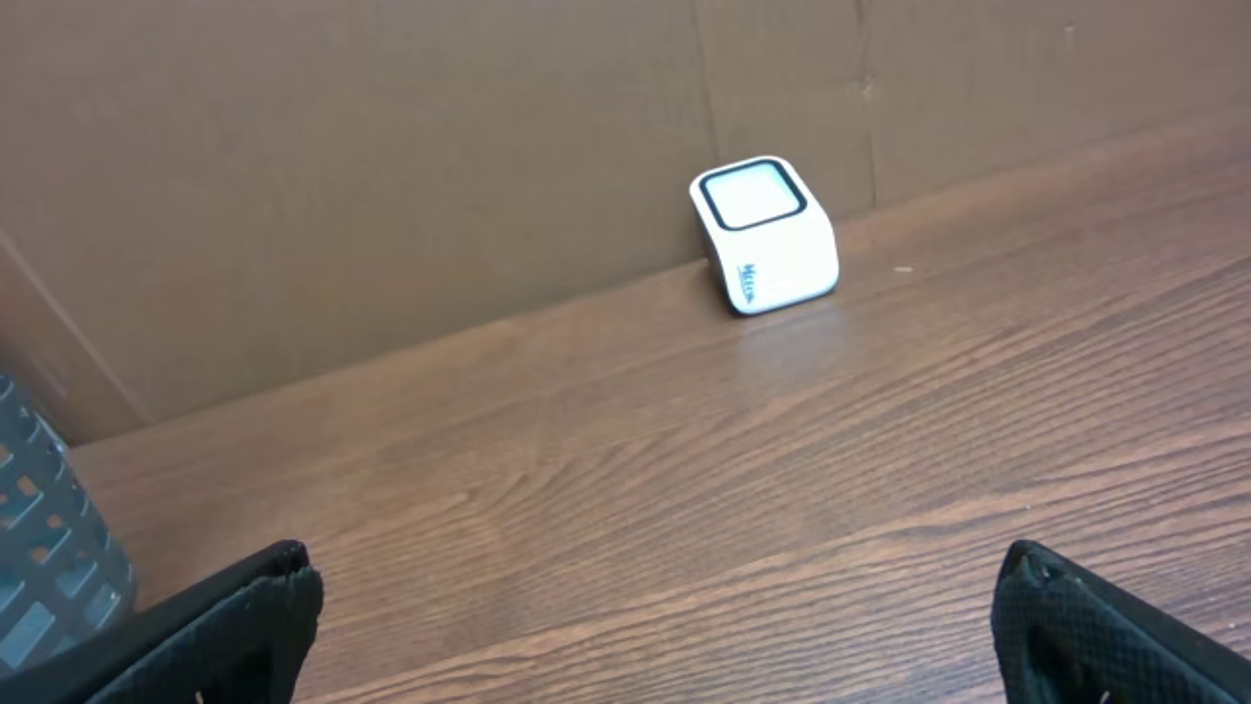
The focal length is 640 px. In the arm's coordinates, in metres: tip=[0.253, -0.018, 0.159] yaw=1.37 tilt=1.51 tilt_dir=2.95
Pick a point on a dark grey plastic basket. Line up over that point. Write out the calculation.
Dark grey plastic basket: at (67, 575)
Spot straight below the gripper: below the image
Gap right in the image ≈ -0.298 m
Gap up in the image ≈ 0.142 m
Image right, in the arm's axes = (cos(yaw), sin(yaw)) = (cos(1.37), sin(1.37)) = (0.199, 0.980)
Image up, in the arm's axes = (-sin(yaw), cos(yaw)) = (-0.980, 0.199)
Move = gap right * image right + gap up * image up = -0.298 * (0.199, 0.980) + 0.142 * (-0.980, 0.199) = (-0.198, -0.264) m
Goal = tip + move = (0.253, -0.018) + (-0.198, -0.264) = (0.055, -0.282) m
Distance to move = sqrt((-0.198)^2 + (-0.264)^2) = 0.330 m
Lined up already (within 0.02 m)? 0.330 >= 0.02, so no
